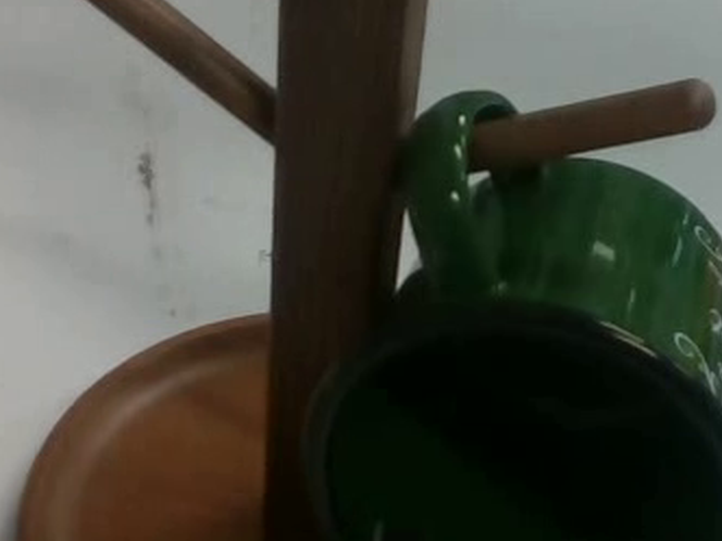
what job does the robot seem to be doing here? it looks like it's hanging mugs on a wooden rack or taking them off, though one frame can't say which.
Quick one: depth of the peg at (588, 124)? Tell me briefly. Roughly 23.9 cm.
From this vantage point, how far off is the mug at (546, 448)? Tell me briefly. The camera is 30.2 cm from the mug at (546, 448).
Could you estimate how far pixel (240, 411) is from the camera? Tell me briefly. About 37.0 cm from the camera.
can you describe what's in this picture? a dark wooden post with angled pegs stands in front of a pale, slightly marked surface, with a round brown wooden piece behind it at the lower left. a shiny green mug with painted swirls hangs by its handle from the peg on the right. in front of it is the dark open mouth of another mug or cup, very close to the camera.
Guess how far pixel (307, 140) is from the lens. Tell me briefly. Close to 25.4 cm.
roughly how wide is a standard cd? a standard cd is about 12 centimetres across.
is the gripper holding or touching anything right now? i can't tell, since no gripper fingers are visible, though a dark green mug or cup is right up close to the camera.
